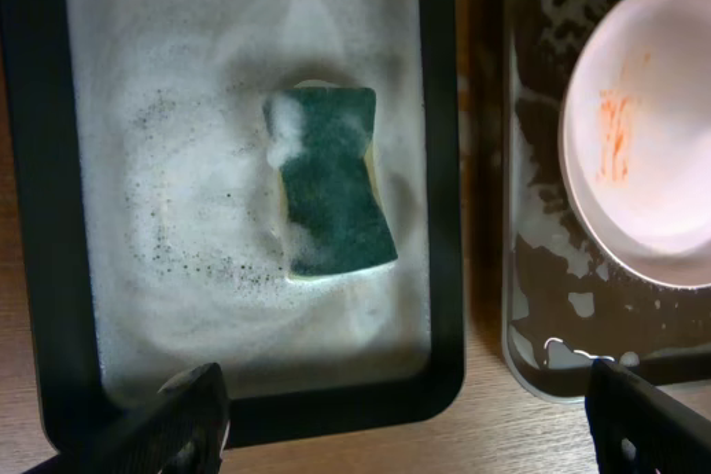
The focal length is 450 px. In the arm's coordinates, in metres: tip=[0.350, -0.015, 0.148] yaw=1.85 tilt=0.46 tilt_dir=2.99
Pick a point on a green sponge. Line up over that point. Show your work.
Green sponge: at (319, 117)
Going straight down, the gripper lands at: (352, 276)
Error right in the image ≈ -0.018 m
Error up in the image ≈ 0.079 m
Image right, in the arm's axes = (cos(yaw), sin(yaw)) = (cos(1.85), sin(1.85)) = (-0.276, 0.961)
Image up, in the arm's axes = (-sin(yaw), cos(yaw)) = (-0.961, -0.276)
Move = error right × image right + error up × image up = -0.018 × (-0.276, 0.961) + 0.079 × (-0.961, -0.276) = (-0.071, -0.039) m
Target = tip + move = (0.350, -0.015) + (-0.071, -0.039) = (0.279, -0.054) m
Length of the move = √((-0.071)² + (-0.039)²) = 0.081 m
Lined up before moving (within 0.02 m)? 0.081 ≥ 0.02, so no
